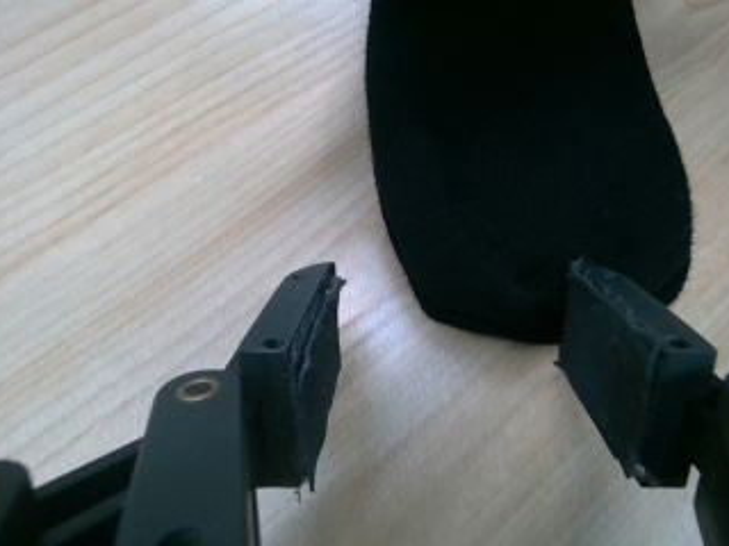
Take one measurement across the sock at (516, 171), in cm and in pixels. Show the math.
Physical size ≈ 8.4 cm
Edges: (374, 171), (682, 171)
Apparent size = 682 − 374 = 308 px
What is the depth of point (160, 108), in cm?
14.7
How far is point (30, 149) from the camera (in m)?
0.141
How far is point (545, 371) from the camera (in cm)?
11.5
